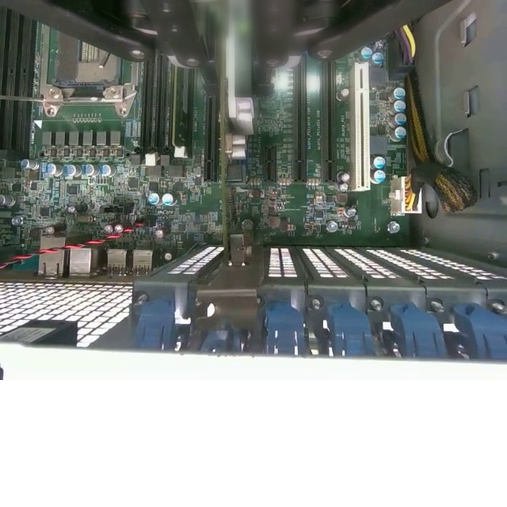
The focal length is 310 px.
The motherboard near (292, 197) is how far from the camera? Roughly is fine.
Approx. 22 cm.
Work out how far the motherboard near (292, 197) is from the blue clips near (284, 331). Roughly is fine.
Approx. 13 cm.
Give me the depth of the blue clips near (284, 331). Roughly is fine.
Approx. 9 cm.
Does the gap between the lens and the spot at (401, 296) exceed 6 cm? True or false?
True.
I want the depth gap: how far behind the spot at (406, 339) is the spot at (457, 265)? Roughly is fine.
Approx. 5 cm.
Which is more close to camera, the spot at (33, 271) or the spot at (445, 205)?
The spot at (445, 205).
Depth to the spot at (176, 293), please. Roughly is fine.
Approx. 11 cm.
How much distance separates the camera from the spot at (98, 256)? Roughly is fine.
Approx. 20 cm.
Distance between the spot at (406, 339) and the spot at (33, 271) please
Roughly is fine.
Approx. 23 cm.
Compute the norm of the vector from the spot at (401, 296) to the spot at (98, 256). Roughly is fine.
Approx. 18 cm.
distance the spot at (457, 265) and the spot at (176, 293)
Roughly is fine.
Approx. 13 cm.
